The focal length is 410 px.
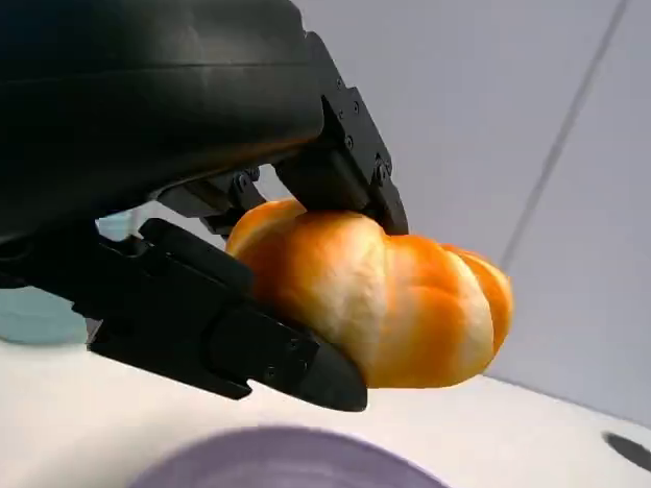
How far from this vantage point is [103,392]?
0.820 ft

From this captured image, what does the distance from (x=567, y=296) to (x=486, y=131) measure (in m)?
0.178

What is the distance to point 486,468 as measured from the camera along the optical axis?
28.5 cm

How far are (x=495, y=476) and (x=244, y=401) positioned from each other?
0.180 meters

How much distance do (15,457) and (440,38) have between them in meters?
0.415

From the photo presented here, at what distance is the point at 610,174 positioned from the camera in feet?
1.181

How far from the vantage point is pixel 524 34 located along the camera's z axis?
349mm

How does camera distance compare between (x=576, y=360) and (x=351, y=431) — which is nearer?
(x=351, y=431)

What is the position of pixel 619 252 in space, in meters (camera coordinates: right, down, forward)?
(0.271, 0.008, 0.373)

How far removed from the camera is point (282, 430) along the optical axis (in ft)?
0.741

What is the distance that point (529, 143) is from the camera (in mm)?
367

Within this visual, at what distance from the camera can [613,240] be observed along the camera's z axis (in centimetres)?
37.2

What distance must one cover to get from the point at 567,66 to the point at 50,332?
45.2 centimetres

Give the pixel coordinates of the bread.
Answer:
(408, 305)

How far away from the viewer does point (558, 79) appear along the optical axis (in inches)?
13.81

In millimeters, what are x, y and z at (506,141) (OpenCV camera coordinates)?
(164, -94, 370)

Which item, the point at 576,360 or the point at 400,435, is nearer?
the point at 400,435
